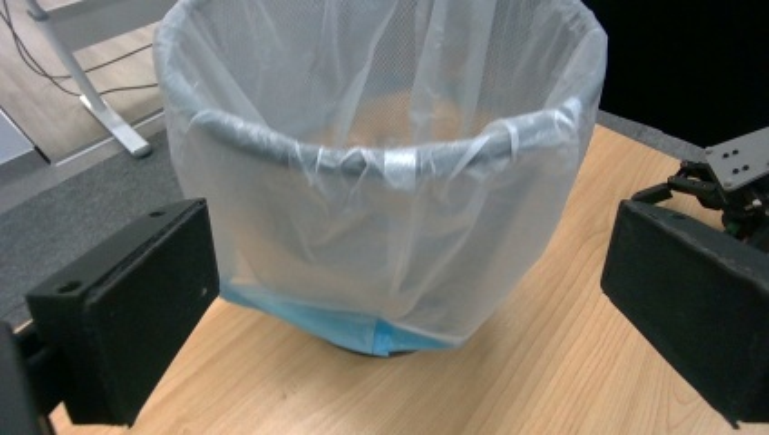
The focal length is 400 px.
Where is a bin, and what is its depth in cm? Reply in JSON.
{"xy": [381, 182], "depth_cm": 14.1}
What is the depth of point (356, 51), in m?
0.325
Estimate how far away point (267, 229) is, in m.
0.180
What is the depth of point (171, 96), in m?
0.170
